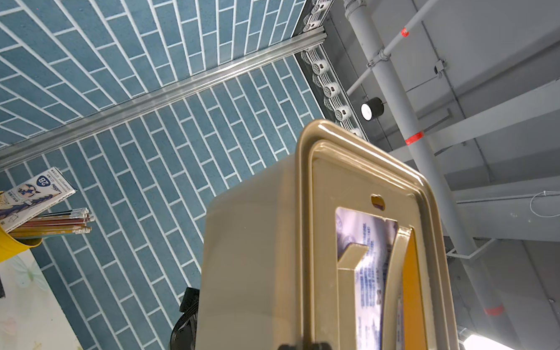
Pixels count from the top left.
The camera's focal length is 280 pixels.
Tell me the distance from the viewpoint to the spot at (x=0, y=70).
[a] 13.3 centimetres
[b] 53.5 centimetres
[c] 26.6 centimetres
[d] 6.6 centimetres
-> b
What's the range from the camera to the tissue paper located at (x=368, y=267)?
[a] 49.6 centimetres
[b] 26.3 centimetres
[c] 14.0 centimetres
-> c
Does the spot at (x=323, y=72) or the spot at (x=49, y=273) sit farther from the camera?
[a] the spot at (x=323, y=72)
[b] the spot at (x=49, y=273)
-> a
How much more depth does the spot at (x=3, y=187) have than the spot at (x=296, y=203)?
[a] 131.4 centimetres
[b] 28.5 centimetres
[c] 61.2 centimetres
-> c
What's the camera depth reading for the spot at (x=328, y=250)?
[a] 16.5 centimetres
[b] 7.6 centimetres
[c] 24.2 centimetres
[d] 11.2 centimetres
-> d
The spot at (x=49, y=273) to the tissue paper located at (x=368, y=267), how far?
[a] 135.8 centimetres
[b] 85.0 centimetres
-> b
